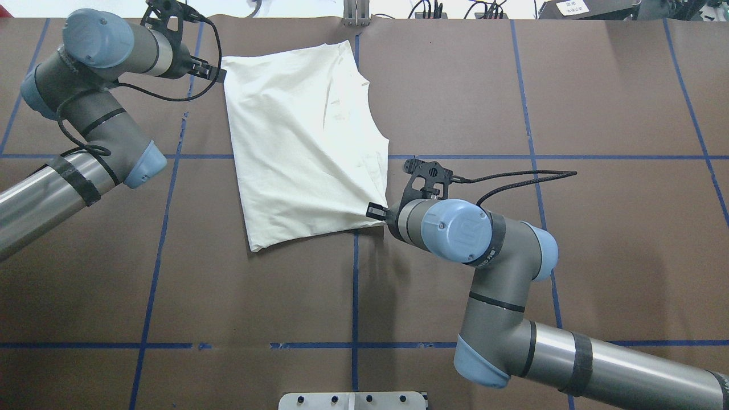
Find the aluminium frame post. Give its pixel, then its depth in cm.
(355, 12), 99.0 cm
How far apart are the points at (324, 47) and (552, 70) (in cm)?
56.7
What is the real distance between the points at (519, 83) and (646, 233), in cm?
43.7
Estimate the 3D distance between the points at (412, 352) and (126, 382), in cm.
53.1
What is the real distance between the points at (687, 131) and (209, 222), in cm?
110.5
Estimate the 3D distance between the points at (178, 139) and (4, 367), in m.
0.535
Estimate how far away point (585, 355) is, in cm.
49.6
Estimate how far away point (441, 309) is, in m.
0.786
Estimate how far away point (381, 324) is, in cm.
76.9
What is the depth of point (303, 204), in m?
0.819
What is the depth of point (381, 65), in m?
0.987
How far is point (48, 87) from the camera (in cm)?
57.5
